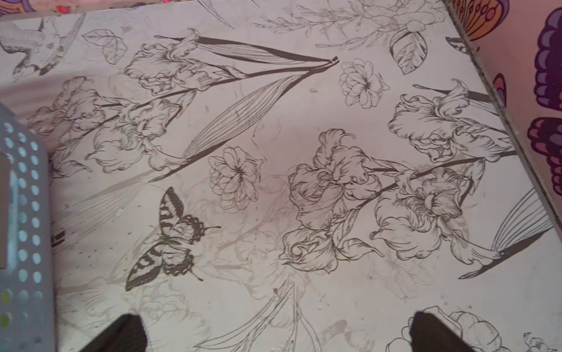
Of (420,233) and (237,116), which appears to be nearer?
(420,233)

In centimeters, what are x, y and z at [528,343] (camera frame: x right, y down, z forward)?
(20.4, 12.9, 24.2)

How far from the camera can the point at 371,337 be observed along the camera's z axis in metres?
0.241

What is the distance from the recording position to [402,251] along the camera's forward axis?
26.6cm

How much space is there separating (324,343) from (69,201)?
0.877 ft

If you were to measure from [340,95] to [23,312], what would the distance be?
0.335 metres

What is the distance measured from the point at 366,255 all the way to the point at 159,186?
209 millimetres

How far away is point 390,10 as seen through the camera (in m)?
0.370

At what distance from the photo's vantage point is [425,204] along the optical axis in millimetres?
282

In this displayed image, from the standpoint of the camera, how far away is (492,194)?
11.26 inches

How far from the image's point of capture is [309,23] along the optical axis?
0.362 m

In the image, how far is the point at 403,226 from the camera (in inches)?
10.80

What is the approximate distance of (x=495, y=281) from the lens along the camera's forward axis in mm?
259

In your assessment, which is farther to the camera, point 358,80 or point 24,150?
point 358,80

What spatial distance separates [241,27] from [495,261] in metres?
0.361

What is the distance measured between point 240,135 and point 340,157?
0.354 feet

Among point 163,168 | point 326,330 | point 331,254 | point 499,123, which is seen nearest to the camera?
point 326,330

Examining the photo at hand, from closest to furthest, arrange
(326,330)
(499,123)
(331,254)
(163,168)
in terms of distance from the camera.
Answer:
(326,330)
(331,254)
(163,168)
(499,123)

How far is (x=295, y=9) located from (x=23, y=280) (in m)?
0.383

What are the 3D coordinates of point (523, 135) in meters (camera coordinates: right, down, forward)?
(0.297, -0.046, 0.353)

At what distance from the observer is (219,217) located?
0.274m

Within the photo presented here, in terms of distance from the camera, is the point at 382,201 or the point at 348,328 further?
the point at 382,201

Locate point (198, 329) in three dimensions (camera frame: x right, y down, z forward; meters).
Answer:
(-0.069, 0.119, 0.241)
